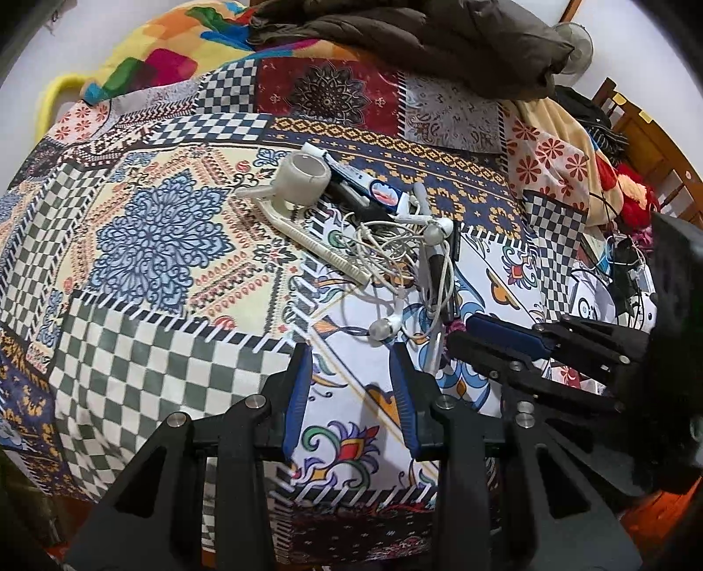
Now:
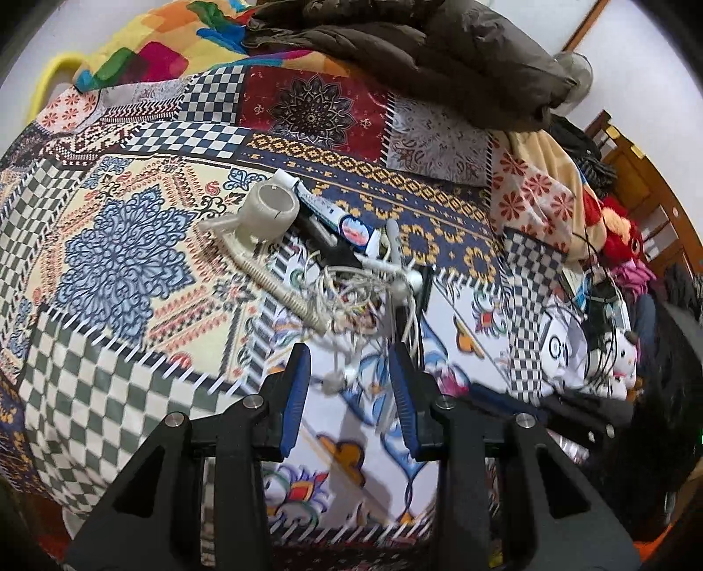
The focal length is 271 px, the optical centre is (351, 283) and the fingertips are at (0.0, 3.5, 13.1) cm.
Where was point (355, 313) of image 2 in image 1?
[392, 267]
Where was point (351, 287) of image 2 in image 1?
[387, 243]
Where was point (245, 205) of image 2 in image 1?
[278, 175]
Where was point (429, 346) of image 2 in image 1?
[466, 295]
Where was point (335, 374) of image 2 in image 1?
[380, 323]
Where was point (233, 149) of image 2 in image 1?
[258, 132]
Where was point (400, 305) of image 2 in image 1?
[434, 253]
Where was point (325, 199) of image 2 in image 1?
[353, 167]
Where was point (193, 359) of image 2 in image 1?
[237, 320]
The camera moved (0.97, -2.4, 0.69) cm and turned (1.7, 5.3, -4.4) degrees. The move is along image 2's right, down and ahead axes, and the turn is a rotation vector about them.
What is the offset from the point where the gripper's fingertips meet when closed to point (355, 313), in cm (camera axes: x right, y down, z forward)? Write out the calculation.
Match in image 1: (392, 267)
Lens distortion: small
Corrected for the turn = (392, 267) rotated by (-1.7, -5.3, 4.4) degrees = (367, 277)
Shift in y = 277 - 313 = -36 px
Pixels from centre = 277 - 283 = -6 px
Depth = (focal length * move down - pixels from centre * move ahead) / shift = (271 * (-2.4) - (-6) * 0.69) / (-36) = (-650.4 - (-4.14)) / (-36) = -646.26 / (-36) = 18.0 cm
Right of the camera = (x - centre x) * depth / focal length = (355 - 351) * 18.0 / 271 = 0.3 cm
Down from the camera = (y - centre y) * depth / focal length = (313 - 283) * 18.0 / 271 = 2.0 cm
Offset = (right, down, depth) - fingertips = (0.3, 2.0, 18.0) - (0.0, 3.5, 13.1) = (0.3, -1.5, 4.9) cm
Is that point where the fingertips would close? no
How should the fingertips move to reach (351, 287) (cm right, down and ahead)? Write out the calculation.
Match in image 1: (387, 243)
Lens distortion: small
Corrected for the turn = (387, 243) rotated by (-1.7, -5.3, 4.4) degrees = (364, 253)
Shift in y = 253 - 287 = -34 px
Pixels from centre = 253 - 283 = -30 px
Depth = (focal length * move down - pixels from centre * move ahead) / shift = (271 * (-2.4) - (-30) * 0.69) / (-34) = (-650.4 - (-20.7)) / (-34) = -629.7 / (-34) = 18.5 cm
Right of the camera = (x - centre x) * depth / focal length = (351 - 351) * 18.5 / 271 = 0.0 cm
Down from the camera = (y - centre y) * depth / focal length = (287 - 283) * 18.5 / 271 = 0.3 cm
Offset = (right, down, depth) - fingertips = (0.0, 0.3, 18.5) - (0.0, 3.5, 13.1) = (0.0, -3.2, 5.4) cm
Is that point where the fingertips would close? no
